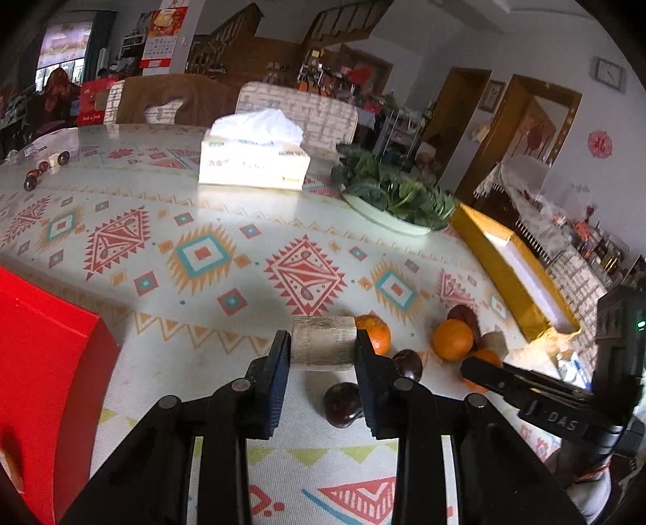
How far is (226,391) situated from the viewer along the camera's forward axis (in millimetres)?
71

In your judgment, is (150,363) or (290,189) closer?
(150,363)

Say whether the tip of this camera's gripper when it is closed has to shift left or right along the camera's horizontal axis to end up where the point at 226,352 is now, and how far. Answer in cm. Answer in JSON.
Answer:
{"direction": "left", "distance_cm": 5.9}

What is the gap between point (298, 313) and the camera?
0.182 m

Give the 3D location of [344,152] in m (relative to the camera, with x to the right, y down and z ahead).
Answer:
(0.036, -0.196, 0.371)

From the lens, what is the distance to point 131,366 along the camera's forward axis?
10.9cm

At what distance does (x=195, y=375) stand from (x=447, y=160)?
344.1 cm

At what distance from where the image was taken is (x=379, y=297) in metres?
0.224

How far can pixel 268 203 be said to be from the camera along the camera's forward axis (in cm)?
28.3

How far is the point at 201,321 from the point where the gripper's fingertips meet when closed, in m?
0.083

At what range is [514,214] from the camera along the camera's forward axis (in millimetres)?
1212

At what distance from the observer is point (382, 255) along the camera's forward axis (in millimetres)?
275

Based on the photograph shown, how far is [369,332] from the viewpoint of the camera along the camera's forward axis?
0.154m

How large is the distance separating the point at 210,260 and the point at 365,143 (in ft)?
13.377

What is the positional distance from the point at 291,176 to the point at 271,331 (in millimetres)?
214

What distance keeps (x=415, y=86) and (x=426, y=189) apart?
4739 mm

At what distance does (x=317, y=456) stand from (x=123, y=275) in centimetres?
18.7

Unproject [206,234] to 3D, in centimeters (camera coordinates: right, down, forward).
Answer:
(-10.7, -3.5, 21.1)

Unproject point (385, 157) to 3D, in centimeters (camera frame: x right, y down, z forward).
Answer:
(98.0, -177.6, 347.6)

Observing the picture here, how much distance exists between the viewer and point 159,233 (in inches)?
7.54

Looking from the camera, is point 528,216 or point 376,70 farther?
point 376,70

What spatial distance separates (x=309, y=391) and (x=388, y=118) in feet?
13.367

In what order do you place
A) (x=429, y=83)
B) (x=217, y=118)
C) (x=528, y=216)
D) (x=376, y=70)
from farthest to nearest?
(x=376, y=70) → (x=429, y=83) → (x=528, y=216) → (x=217, y=118)

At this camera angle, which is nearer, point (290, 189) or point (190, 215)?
point (190, 215)

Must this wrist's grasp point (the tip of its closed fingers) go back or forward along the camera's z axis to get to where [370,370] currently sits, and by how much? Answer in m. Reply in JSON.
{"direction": "back", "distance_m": 0.045}

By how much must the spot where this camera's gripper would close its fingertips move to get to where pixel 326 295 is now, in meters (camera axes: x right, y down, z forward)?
(0.003, -0.016, 0.074)

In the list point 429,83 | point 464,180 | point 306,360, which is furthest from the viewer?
point 429,83
